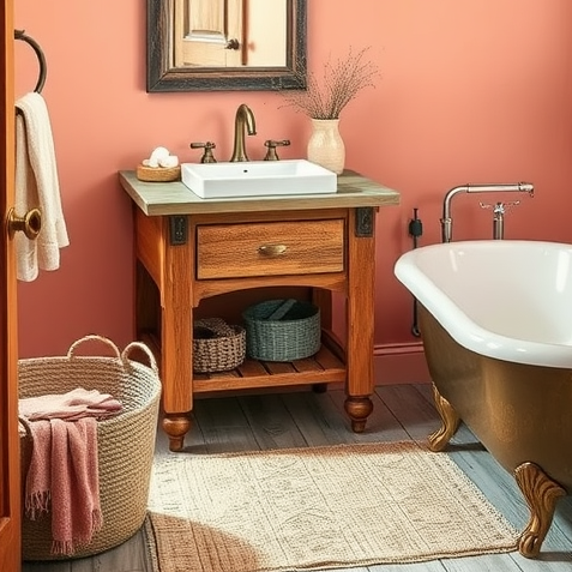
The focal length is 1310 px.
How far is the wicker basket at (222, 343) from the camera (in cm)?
416.8
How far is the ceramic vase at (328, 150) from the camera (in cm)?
441.4
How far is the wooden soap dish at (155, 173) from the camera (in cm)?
419.9
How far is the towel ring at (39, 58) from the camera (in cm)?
348.2
